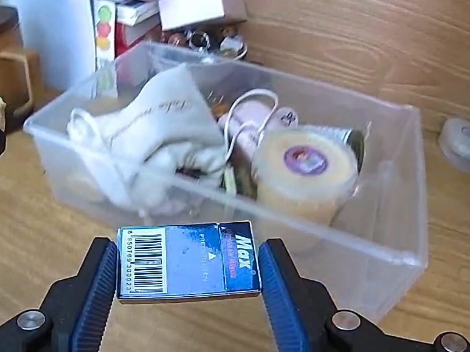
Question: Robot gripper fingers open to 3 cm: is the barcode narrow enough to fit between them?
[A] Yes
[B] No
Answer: [A]

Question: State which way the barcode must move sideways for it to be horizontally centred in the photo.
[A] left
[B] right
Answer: [B]

